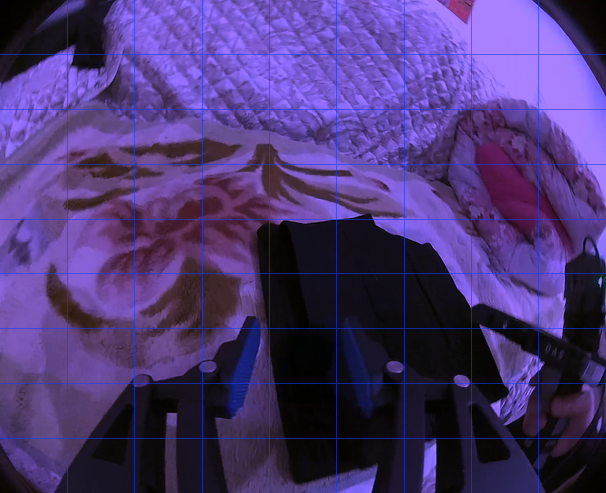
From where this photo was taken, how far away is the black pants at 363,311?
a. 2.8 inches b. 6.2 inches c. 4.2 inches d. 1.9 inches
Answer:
b. 6.2 inches
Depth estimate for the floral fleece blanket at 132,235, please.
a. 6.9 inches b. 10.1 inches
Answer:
a. 6.9 inches
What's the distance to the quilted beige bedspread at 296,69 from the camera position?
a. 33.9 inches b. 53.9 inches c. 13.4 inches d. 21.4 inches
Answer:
c. 13.4 inches
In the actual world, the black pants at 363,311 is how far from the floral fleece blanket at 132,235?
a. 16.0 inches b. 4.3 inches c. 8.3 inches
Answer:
c. 8.3 inches
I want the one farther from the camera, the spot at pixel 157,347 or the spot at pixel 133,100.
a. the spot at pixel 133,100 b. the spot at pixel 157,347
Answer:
a. the spot at pixel 133,100
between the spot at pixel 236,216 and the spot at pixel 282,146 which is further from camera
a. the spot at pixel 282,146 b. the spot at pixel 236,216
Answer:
a. the spot at pixel 282,146
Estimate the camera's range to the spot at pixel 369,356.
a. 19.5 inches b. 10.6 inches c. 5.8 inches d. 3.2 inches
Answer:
d. 3.2 inches
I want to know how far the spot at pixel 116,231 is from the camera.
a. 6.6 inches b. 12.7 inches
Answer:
a. 6.6 inches
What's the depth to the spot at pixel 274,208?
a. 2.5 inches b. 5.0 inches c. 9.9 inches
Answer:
c. 9.9 inches
